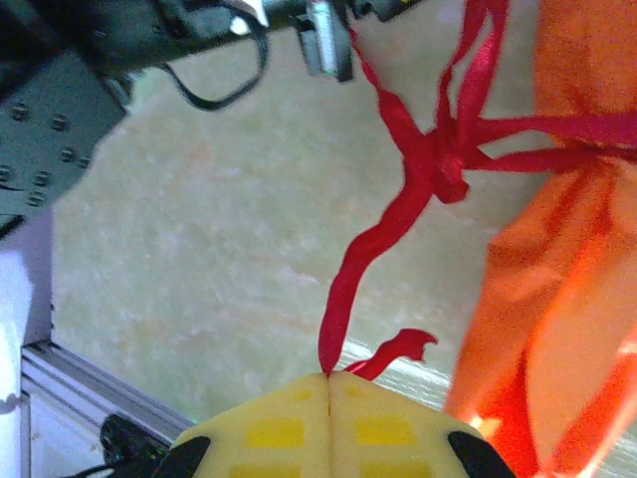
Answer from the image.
Along the camera's viewing axis, point column 433, row 456 is 2.3 in out.
The range from the camera to point column 61, row 317 is 20.8 in.
Point column 61, row 317 and point column 141, row 215 sit about 9.2 in from each other.
Looking through the camera, point column 408, row 407 is about 2.8 in away.
From where the picture was taken, point column 621, row 117 is about 6.8 in away.
The distance between the lens and point column 141, row 215 is 16.7 in.
